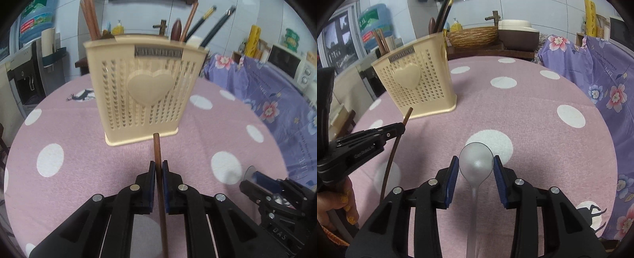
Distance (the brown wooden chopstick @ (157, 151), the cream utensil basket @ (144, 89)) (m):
0.071
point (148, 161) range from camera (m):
0.182
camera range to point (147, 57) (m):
0.105
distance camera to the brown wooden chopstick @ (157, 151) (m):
0.129
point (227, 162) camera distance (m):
0.198
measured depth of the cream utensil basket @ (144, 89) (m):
0.133
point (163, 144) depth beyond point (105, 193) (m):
0.071
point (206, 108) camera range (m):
0.305
